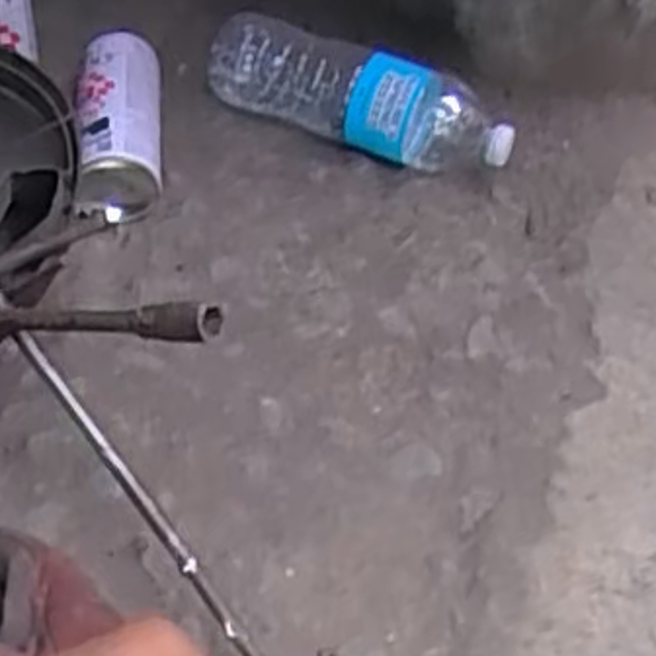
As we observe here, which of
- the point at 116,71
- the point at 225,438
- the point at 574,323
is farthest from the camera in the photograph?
the point at 116,71

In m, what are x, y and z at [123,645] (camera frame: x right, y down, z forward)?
(-0.039, 0.060, 0.228)

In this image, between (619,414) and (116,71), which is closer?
(619,414)

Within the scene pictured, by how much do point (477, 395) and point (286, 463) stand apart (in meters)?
0.14

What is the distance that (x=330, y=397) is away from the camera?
790mm

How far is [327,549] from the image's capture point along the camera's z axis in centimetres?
71.9

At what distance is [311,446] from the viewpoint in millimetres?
768

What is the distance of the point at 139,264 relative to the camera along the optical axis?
871 mm

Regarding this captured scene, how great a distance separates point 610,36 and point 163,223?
1.294 ft

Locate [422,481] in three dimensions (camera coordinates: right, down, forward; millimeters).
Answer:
(60, 97, 754)

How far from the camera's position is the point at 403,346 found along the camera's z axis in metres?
0.83

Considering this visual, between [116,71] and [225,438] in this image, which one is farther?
[116,71]

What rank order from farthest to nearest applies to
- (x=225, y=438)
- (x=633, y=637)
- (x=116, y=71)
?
(x=116, y=71), (x=225, y=438), (x=633, y=637)

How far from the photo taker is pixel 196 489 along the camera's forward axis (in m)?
0.74

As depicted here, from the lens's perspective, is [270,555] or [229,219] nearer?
[270,555]

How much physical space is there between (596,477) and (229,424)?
235mm

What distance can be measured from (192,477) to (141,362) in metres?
0.10

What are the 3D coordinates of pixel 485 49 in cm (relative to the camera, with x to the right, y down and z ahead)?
(13.6, -24.1, 100.9)

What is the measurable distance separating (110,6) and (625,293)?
2.060 feet

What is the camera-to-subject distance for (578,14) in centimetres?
94.6

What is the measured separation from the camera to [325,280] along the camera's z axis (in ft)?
2.81

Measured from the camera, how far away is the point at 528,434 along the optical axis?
774mm

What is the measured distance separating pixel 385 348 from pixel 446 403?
0.06 m
